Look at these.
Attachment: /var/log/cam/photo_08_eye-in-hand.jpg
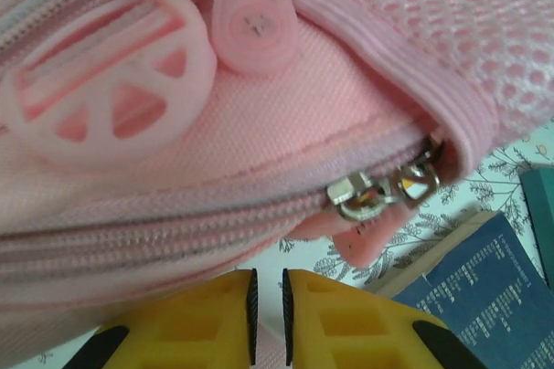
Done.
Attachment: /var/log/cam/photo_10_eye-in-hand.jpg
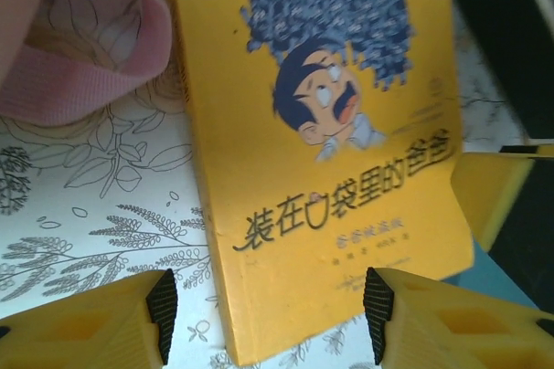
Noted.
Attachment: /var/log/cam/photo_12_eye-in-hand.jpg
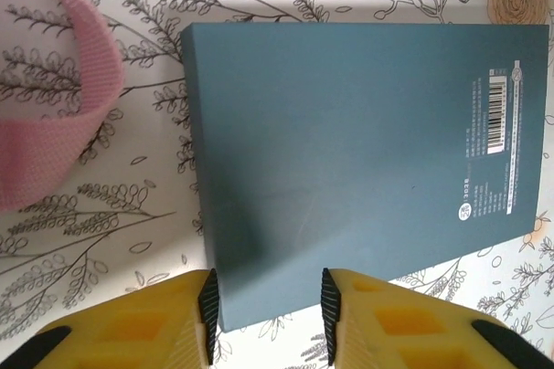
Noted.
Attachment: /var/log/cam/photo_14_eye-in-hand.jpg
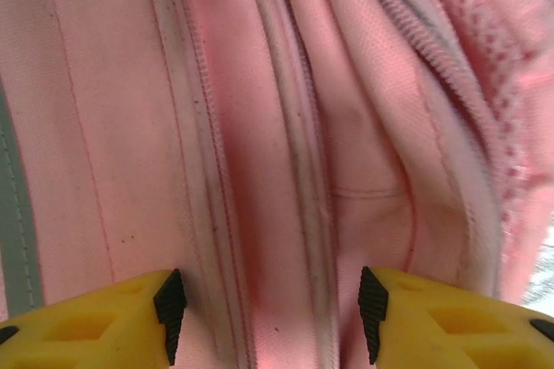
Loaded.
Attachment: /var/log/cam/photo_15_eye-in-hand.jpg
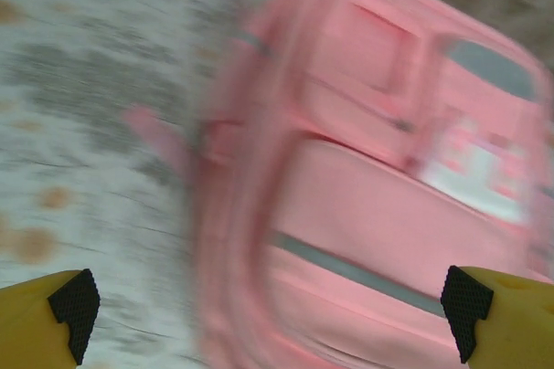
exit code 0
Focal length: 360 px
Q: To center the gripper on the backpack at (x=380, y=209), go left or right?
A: Right.
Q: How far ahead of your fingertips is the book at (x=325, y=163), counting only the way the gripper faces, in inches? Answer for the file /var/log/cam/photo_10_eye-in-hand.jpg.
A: 2.8 in.
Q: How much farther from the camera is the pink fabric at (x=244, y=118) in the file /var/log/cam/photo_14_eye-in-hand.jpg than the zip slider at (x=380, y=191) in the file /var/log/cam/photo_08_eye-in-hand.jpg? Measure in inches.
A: 1.0 in.
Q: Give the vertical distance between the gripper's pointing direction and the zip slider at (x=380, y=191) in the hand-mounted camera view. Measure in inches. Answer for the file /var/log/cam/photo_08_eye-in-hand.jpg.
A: 1.5 in up.
